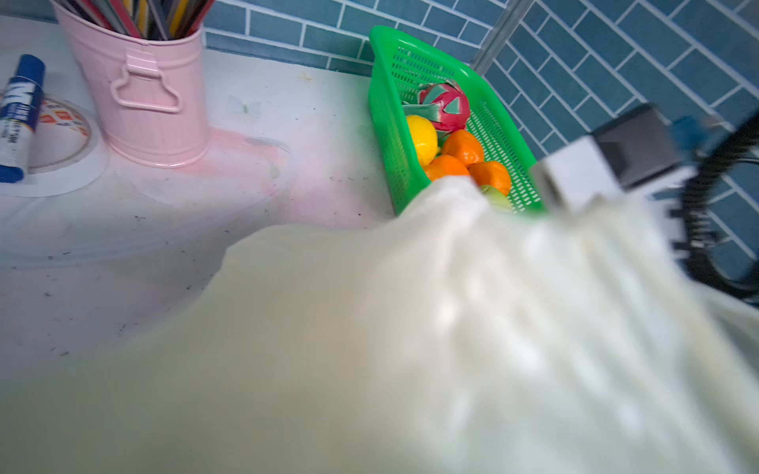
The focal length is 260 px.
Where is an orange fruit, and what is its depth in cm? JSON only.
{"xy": [488, 173], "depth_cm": 42.3}
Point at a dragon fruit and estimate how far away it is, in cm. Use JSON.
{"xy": [441, 104], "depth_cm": 44.6}
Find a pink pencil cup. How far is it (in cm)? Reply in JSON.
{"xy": [143, 78], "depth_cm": 20.7}
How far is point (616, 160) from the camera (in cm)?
10.3
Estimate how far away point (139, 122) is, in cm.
23.3
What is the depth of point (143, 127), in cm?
23.7
